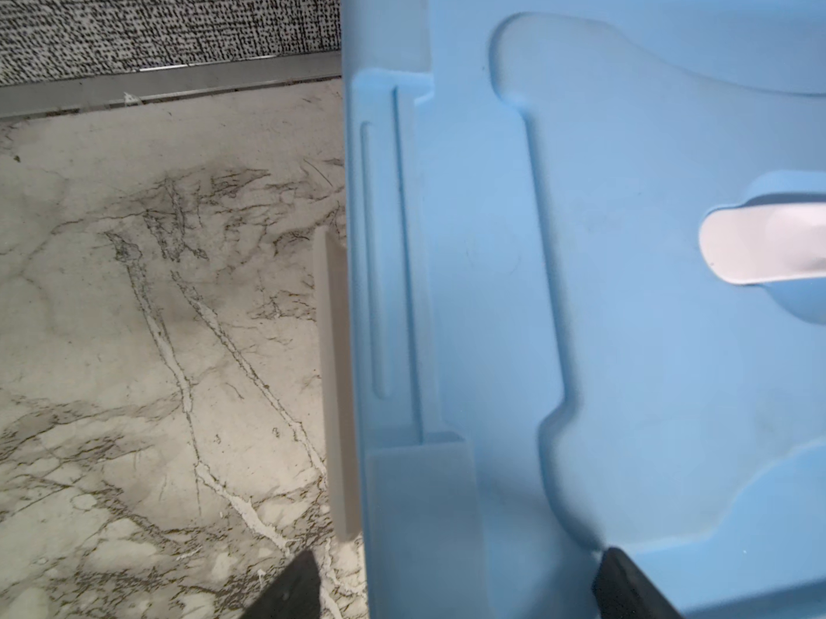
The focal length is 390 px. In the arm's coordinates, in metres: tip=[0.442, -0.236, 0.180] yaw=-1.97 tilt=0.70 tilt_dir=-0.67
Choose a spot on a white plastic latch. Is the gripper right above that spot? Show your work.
White plastic latch: at (794, 240)
Where the gripper would land: (452, 576)
Offset right in the picture ≈ 0.118 m
Offset up in the picture ≈ 0.091 m
Picture right, in the arm's axes = (cos(yaw), sin(yaw)) = (cos(-1.97), sin(-1.97)) = (-0.389, -0.921)
Picture up, in the arm's axes = (-sin(yaw), cos(yaw)) = (0.921, -0.389)
Move = offset right * picture right + offset up * picture up = 0.118 * (-0.389, -0.921) + 0.091 * (0.921, -0.389) = (0.038, -0.144) m
Goal = tip + move = (0.442, -0.236) + (0.038, -0.144) = (0.480, -0.380) m
Distance to move = sqrt(0.038^2 + (-0.144)^2) = 0.149 m
Lined up (within 0.02 m)? 0.149 >= 0.02, so no
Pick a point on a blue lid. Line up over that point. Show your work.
Blue lid: at (596, 398)
Where the gripper would land: (452, 576)
Offset right in the picture ≈ 0.038 m
Offset up in the picture ≈ 0.040 m
Picture right, in the arm's axes = (cos(yaw), sin(yaw)) = (cos(-1.97), sin(-1.97)) = (-0.389, -0.921)
Picture up, in the arm's axes = (-sin(yaw), cos(yaw)) = (0.921, -0.389)
Move = offset right * picture right + offset up * picture up = 0.038 * (-0.389, -0.921) + 0.040 * (0.921, -0.389) = (0.022, -0.051) m
Goal = tip + move = (0.442, -0.236) + (0.022, -0.051) = (0.464, -0.287) m
Distance to move = sqrt(0.022^2 + (-0.051)^2) = 0.056 m
Lined up to begin with (within 0.02 m)? 0.056 >= 0.02, so no
